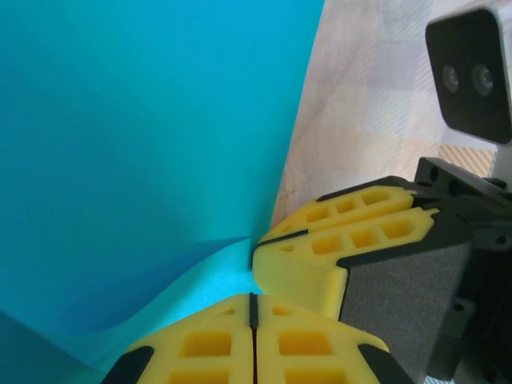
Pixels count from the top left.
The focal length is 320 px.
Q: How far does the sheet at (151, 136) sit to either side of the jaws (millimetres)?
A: 24 millimetres to the left, roughly.
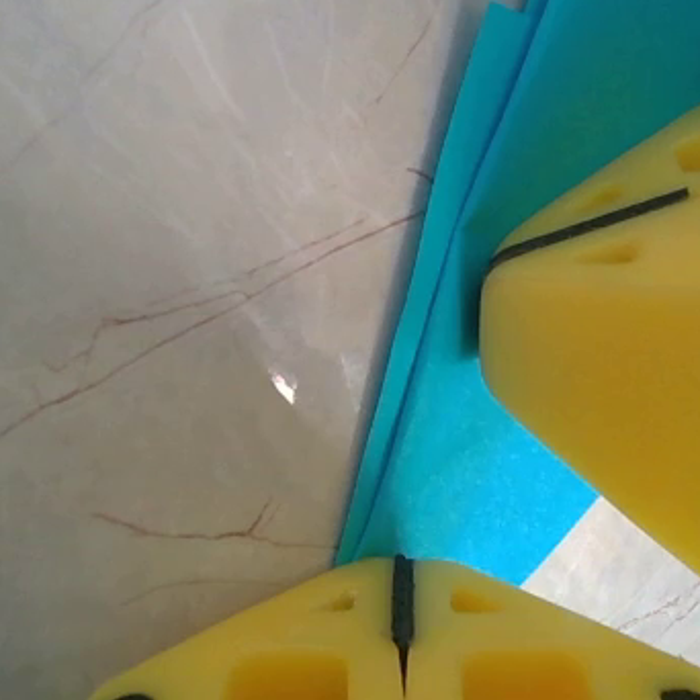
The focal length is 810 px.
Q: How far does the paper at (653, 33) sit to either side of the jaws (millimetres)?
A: 29 millimetres to the right, roughly.
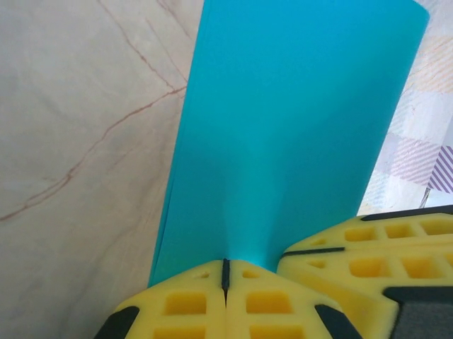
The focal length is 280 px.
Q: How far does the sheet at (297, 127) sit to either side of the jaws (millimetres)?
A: 23 millimetres to the right, roughly.
